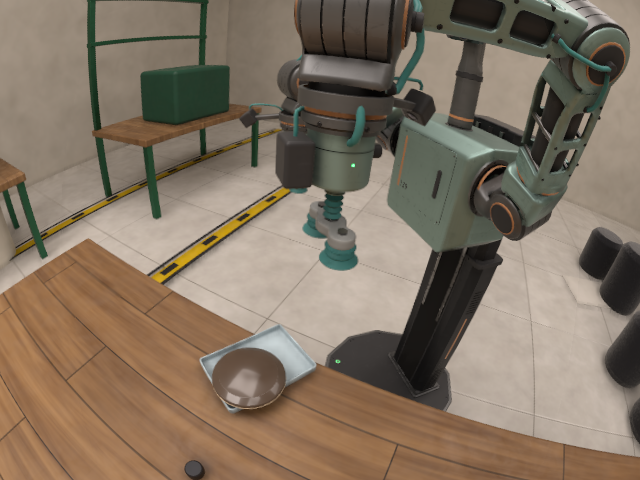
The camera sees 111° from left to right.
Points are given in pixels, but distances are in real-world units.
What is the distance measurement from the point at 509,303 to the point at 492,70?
11.884 feet

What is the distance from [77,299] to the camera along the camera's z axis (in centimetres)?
70.7

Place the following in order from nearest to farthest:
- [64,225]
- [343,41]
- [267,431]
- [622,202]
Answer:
[343,41] → [267,431] → [64,225] → [622,202]

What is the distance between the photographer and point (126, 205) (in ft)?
9.198

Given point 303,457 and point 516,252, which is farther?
point 516,252

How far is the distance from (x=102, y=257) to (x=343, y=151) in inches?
37.36

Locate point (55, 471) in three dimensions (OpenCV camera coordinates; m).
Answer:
(-0.467, 0.409, 0.345)

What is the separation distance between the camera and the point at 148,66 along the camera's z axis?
4.151m

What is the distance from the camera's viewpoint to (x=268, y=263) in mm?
2277

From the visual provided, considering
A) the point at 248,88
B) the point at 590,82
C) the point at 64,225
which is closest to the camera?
the point at 590,82

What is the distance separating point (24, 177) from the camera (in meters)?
1.656

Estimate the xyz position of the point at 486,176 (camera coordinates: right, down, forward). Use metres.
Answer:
(0.322, -0.123, 0.577)

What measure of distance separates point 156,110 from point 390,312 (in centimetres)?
260.2

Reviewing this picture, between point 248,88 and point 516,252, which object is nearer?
point 516,252

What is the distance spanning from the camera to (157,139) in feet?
7.645

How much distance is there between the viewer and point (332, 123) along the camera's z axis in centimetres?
20.7

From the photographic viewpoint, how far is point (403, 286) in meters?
2.190

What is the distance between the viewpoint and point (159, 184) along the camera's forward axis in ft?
10.633

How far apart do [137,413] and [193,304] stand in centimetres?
31.6

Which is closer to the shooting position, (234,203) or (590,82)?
(590,82)

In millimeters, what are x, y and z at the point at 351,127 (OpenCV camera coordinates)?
(21, -74, 207)

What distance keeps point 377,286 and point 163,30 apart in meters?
4.988

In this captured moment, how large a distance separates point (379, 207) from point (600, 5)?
4.573m
